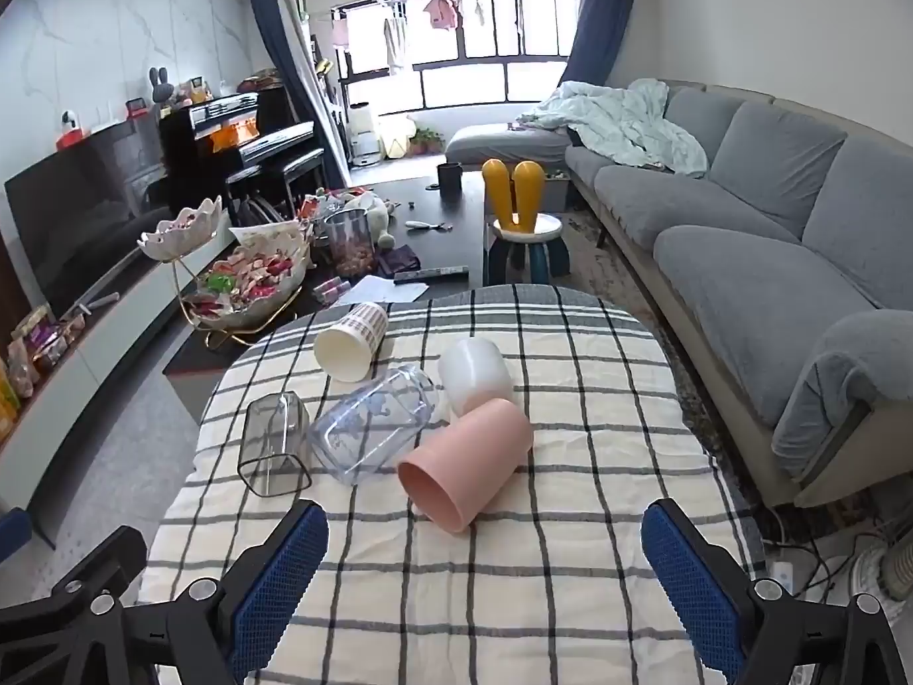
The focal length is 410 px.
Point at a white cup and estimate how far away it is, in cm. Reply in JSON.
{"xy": [471, 366], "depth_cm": 38.8}
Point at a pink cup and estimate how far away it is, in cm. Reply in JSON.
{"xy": [453, 474], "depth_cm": 29.1}
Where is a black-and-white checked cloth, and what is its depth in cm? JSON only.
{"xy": [519, 654], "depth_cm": 24.7}
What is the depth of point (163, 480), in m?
0.960
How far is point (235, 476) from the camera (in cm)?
37.3
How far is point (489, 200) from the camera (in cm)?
132.3
